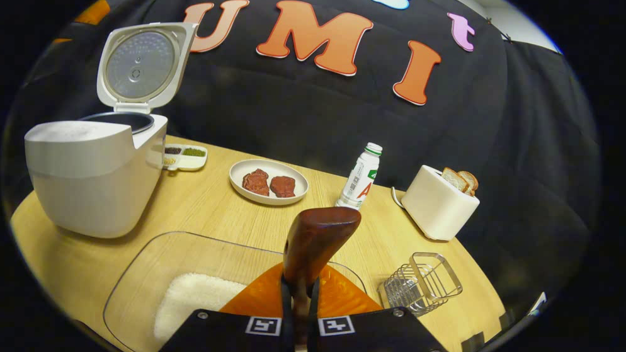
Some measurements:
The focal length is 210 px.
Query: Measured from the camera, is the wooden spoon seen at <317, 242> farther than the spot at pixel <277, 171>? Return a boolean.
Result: False
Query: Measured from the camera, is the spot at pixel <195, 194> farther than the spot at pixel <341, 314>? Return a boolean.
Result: True
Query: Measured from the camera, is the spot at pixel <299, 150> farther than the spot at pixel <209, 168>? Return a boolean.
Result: True
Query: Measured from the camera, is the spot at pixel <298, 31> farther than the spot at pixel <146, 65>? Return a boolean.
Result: True
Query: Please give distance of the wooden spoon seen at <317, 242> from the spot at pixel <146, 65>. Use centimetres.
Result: Roughly 48.2 cm.
